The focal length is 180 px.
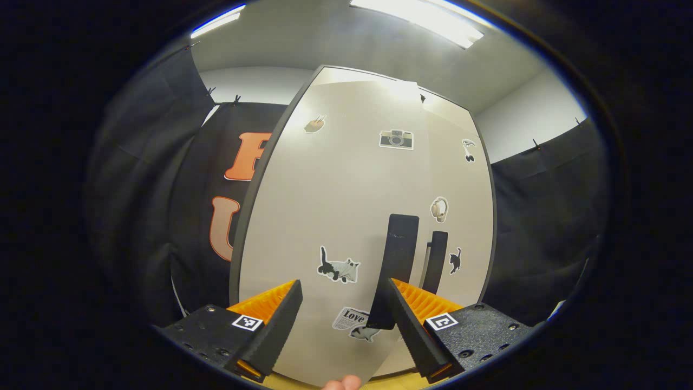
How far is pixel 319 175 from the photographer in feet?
0.888

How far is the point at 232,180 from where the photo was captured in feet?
2.301

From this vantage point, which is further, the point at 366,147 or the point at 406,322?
the point at 366,147

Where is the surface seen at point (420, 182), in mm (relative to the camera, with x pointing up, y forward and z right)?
(29, 280, 131)

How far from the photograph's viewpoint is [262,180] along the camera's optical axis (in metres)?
0.259

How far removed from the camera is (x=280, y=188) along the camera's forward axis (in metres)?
0.258

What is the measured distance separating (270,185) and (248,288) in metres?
0.192

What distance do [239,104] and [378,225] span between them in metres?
1.203

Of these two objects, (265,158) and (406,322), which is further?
(265,158)

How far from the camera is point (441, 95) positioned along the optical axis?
1.396 feet

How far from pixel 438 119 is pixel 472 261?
0.394 meters

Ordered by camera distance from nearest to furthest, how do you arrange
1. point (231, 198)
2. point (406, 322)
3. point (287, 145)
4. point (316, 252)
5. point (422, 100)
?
point (406, 322)
point (316, 252)
point (287, 145)
point (422, 100)
point (231, 198)

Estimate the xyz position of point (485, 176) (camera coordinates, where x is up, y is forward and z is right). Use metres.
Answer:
(0.059, 0.323, 0.347)

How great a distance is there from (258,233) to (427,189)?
11.37 inches

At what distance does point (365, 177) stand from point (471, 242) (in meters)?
0.259

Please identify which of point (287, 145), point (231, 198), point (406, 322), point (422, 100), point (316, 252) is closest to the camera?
point (406, 322)

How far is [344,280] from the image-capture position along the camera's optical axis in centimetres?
22.5

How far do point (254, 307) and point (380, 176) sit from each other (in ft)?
0.855

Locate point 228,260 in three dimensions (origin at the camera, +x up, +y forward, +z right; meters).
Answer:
(-0.334, 0.625, -0.548)

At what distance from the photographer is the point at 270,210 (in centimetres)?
24.6

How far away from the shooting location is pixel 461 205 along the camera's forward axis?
0.287 m

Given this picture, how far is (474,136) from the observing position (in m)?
0.367
